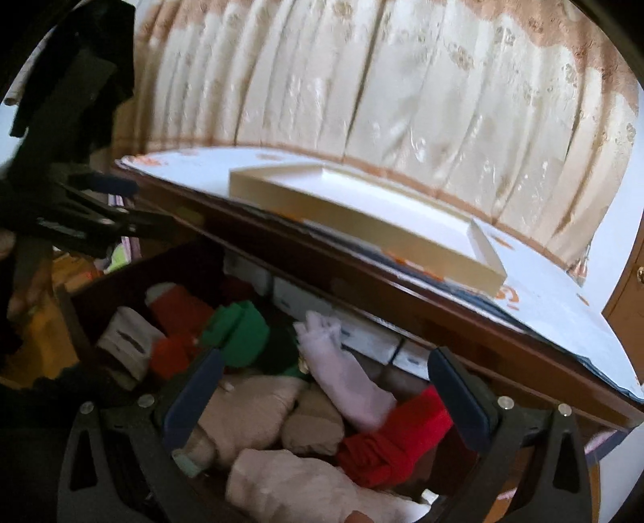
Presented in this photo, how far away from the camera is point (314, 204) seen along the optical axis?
21.9cm

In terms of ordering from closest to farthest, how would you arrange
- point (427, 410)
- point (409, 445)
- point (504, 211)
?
point (409, 445) < point (427, 410) < point (504, 211)

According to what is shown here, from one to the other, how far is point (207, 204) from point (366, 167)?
592 mm

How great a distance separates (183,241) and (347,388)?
280 millimetres

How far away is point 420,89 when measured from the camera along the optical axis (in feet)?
1.70

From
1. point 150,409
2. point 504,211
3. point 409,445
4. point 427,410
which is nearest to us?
point 150,409

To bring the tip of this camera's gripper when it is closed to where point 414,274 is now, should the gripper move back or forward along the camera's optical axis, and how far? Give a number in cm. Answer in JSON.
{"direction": "forward", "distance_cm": 6.4}

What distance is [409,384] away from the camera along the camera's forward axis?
0.29 metres

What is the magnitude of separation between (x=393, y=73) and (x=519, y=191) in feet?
1.63

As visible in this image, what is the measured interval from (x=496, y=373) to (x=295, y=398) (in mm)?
197

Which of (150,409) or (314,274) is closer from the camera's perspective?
(150,409)

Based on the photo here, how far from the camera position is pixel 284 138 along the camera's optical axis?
30.58 inches

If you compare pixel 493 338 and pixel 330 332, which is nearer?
pixel 493 338

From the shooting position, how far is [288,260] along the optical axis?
236 millimetres

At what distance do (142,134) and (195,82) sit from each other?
60.3 centimetres

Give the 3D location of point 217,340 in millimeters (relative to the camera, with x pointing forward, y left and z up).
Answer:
(200, 95, -56)

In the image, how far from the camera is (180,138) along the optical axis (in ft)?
2.92

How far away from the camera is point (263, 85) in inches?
26.87

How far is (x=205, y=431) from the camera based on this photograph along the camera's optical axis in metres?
0.15

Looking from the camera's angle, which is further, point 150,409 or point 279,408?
point 279,408

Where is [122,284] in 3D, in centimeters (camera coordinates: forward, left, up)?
(22.3, 24.3, -0.9)

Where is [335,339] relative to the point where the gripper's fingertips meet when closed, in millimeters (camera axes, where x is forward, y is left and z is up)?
(119, -9, -27)

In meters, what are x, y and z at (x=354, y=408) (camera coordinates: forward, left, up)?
(0.213, -0.029, -0.126)

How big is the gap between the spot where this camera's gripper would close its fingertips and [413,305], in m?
0.09

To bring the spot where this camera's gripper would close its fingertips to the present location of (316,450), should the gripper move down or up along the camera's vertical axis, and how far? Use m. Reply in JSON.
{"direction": "down", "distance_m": 0.104}

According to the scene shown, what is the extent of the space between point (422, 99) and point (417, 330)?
0.66 meters

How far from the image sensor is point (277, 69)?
0.63 meters
